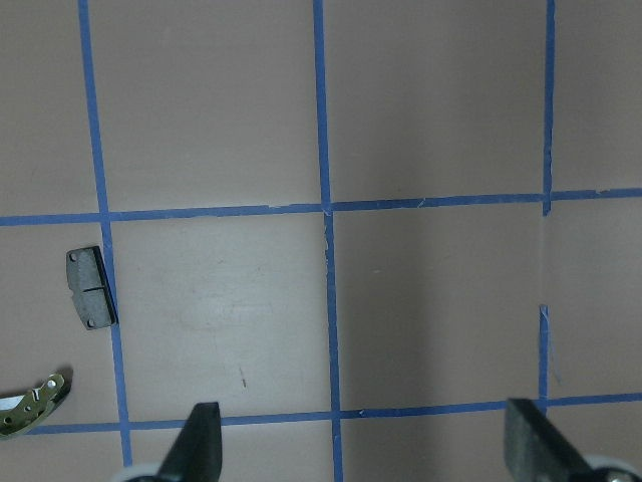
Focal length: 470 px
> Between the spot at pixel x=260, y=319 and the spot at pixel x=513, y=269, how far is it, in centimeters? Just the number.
28.9
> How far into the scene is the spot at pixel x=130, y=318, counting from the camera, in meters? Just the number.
0.514
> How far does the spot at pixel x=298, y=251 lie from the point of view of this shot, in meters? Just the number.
0.512
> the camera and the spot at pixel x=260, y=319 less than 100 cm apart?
yep
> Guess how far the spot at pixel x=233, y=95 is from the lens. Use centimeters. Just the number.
48.9
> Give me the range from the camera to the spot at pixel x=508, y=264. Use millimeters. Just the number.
522
